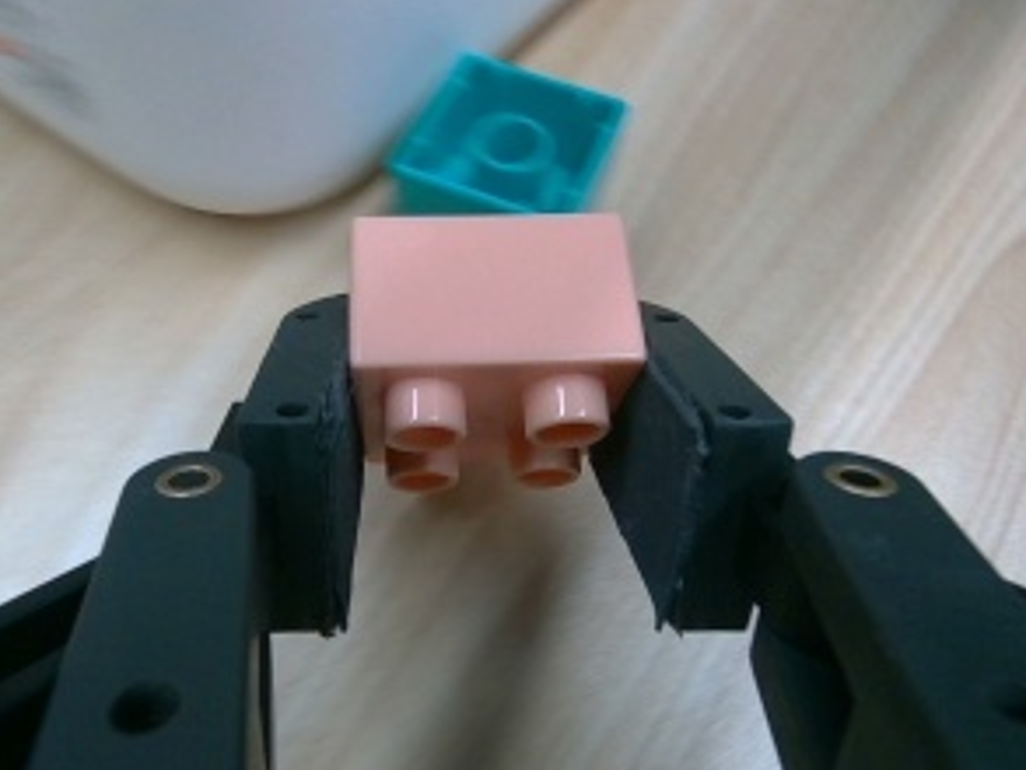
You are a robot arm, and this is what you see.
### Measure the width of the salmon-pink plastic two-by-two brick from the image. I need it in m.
0.034

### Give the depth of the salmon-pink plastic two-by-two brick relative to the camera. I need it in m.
0.088

